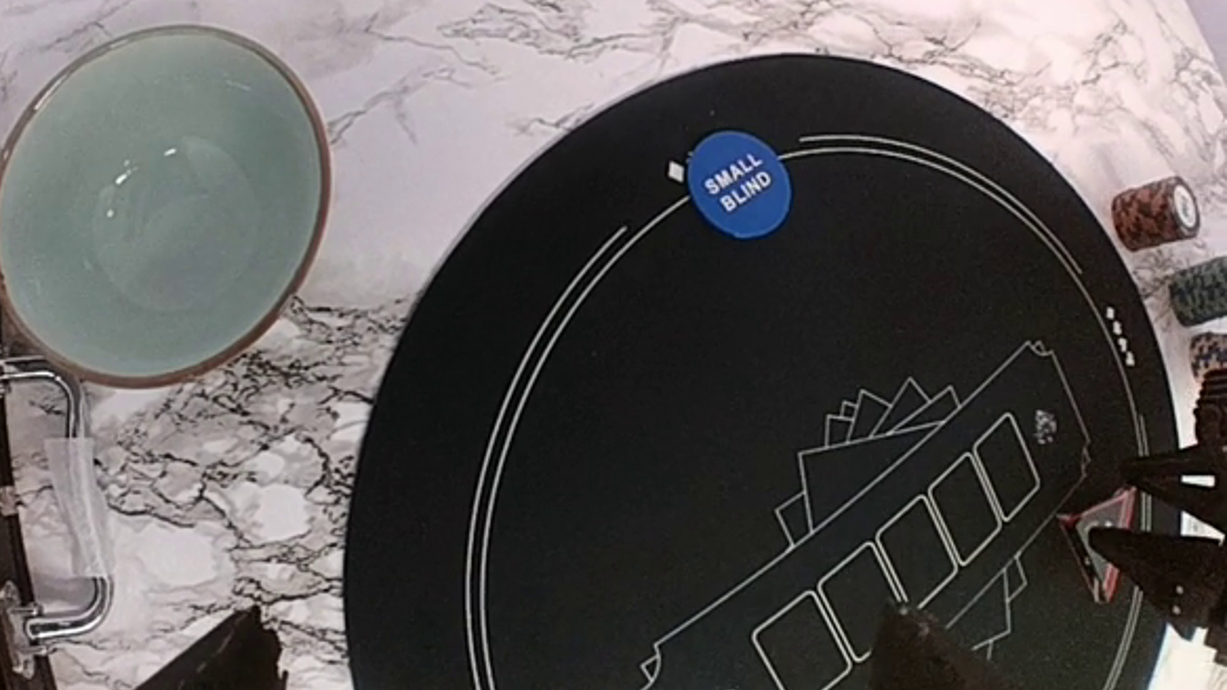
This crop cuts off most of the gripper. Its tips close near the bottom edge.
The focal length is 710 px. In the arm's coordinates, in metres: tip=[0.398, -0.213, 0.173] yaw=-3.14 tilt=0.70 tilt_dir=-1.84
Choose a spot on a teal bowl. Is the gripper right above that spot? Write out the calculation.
Teal bowl: at (158, 209)
Where the gripper would land: (476, 538)
Gap right in the image ~ -0.120 m
Gap up in the image ~ 0.111 m
Image right, in the arm's axes = (cos(yaw), sin(yaw)) = (cos(-3.14), sin(-3.14)) = (-1.000, -0.002)
Image up, in the arm's axes = (-sin(yaw), cos(yaw)) = (0.002, -1.000)
Move = gap right * image right + gap up * image up = -0.120 * (-1.000, -0.002) + 0.111 * (0.002, -1.000) = (0.120, -0.111) m
Target = tip + move = (0.398, -0.213) + (0.120, -0.111) = (0.518, -0.324) m
Length of the move = sqrt(0.120**2 + (-0.111)**2) = 0.163 m
Lined up (within 0.02 m)? 0.163 >= 0.02, so no
